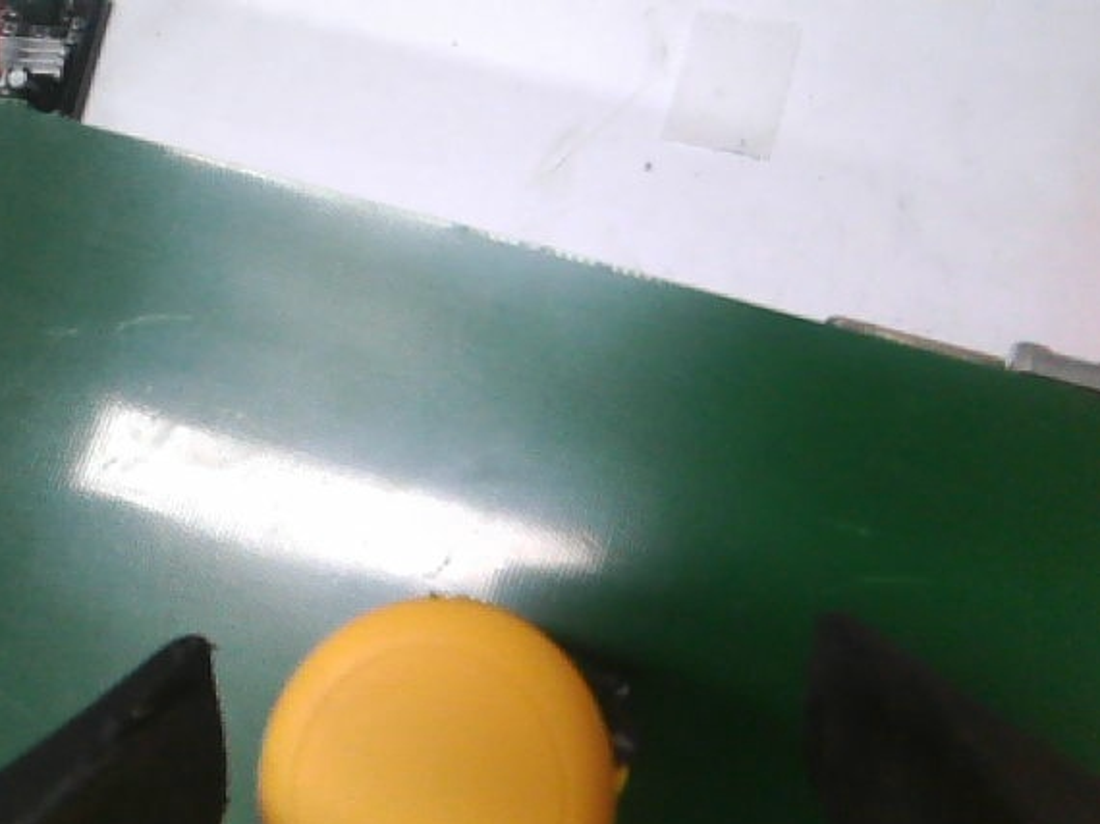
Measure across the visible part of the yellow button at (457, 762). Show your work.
Real size ≈ 3.9 cm
Edge pixels: (261, 762), (612, 762)
Size in the image = 612 − 261 = 351 px
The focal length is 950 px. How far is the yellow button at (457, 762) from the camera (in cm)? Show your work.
Depth = focal length × real size ÷ size in the image = 950 × 3.9 ÷ 351 = 10.6 cm
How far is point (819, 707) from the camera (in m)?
0.111
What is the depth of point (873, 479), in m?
0.173
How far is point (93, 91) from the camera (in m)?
0.283
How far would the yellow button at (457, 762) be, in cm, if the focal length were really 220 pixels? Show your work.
Depth = focal length × real size ÷ size in the image = 220 × 3.9 ÷ 351 = 2.4 cm
